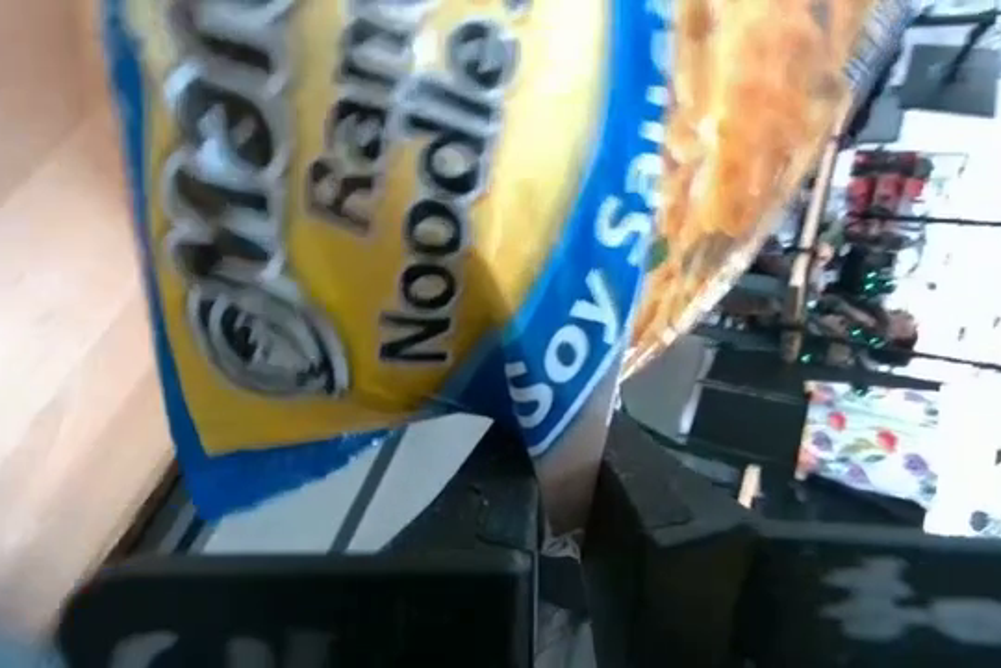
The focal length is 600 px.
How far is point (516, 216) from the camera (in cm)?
6.9
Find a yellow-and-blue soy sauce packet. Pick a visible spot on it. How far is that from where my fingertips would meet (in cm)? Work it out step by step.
Where the fingertips would meet: pixel (533, 438), depth ≈ 10.9 cm
Yellow-and-blue soy sauce packet: pixel (393, 149), depth ≈ 6.5 cm
Ahead = object depth - fingertip depth = 6.5 - 10.9 = -4.4 cm
Right of the fingertips ≈ -1.9 cm
Down from the fingertips ≈ -3.9 cm
Distance = sqrt(ahead^2 + right^2 + down^2) = sqrt((-4.4)^2 + (-1.9)^2 + (-3.9)^2) = 6.2 cm
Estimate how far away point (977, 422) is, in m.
2.78
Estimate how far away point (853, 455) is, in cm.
266.3
